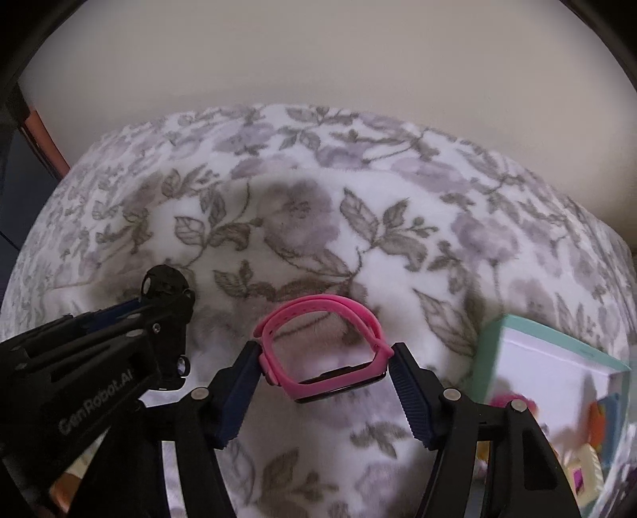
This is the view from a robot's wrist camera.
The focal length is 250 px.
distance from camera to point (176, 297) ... 12 centimeters.
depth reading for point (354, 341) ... 14 centimeters.
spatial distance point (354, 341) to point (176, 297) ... 11 centimeters.
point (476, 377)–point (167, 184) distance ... 33 centimeters.
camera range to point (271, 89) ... 26 centimeters.
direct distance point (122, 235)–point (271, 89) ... 27 centimeters.
